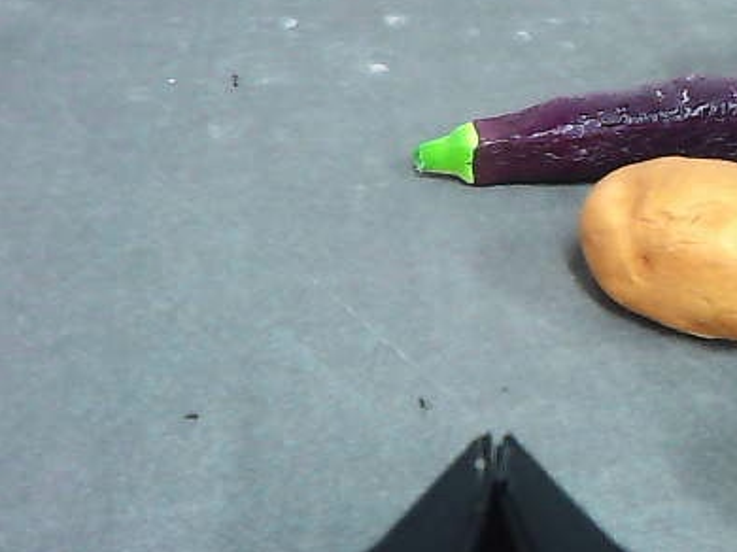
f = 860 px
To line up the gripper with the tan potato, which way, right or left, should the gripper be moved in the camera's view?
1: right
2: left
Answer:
1
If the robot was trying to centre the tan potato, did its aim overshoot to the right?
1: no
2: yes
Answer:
1
